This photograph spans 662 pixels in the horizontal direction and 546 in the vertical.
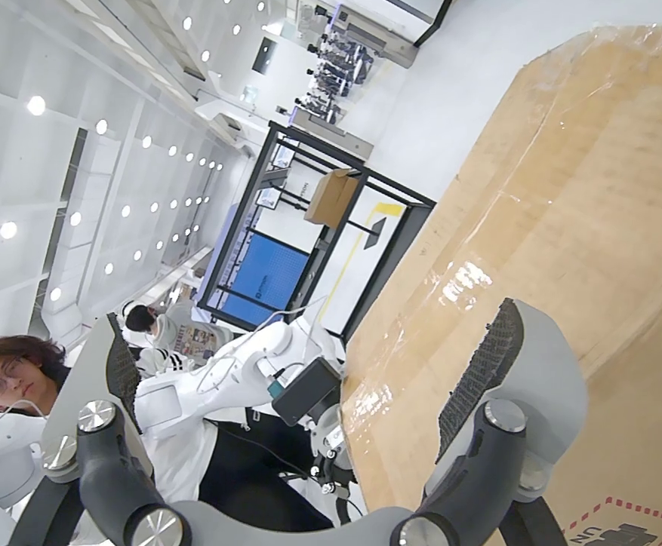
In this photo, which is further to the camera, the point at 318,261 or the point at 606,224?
the point at 318,261

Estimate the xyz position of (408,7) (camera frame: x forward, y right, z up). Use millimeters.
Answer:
(3596, 742, 2607)

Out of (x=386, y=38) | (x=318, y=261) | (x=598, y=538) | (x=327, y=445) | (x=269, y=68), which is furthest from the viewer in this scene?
(x=269, y=68)

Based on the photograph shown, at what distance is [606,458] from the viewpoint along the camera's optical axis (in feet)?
0.502

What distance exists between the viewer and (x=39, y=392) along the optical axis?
920 millimetres

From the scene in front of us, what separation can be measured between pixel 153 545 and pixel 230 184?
6554 mm

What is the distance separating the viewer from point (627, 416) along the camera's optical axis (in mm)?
146

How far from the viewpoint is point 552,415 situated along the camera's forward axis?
7.9 cm

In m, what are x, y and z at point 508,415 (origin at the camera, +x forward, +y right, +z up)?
(0.074, 0.036, -0.029)

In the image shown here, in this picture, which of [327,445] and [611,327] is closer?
[611,327]

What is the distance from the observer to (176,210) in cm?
604.0

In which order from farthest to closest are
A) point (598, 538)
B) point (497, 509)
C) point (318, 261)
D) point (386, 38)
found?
point (386, 38)
point (318, 261)
point (598, 538)
point (497, 509)

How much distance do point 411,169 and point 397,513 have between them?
2964mm

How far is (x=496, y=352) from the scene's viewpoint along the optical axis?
0.092 meters

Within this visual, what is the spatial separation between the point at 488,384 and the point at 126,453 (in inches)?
3.21

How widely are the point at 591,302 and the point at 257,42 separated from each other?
6.590 m

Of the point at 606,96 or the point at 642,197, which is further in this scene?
the point at 606,96

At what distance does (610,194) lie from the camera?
16.4 cm

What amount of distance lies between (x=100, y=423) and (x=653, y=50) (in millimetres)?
265

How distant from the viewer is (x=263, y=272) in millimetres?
4024

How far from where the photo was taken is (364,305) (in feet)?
5.747

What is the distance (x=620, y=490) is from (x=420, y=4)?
4.463 meters

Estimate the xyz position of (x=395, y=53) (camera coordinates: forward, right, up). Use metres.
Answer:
(4.066, 0.675, 2.416)
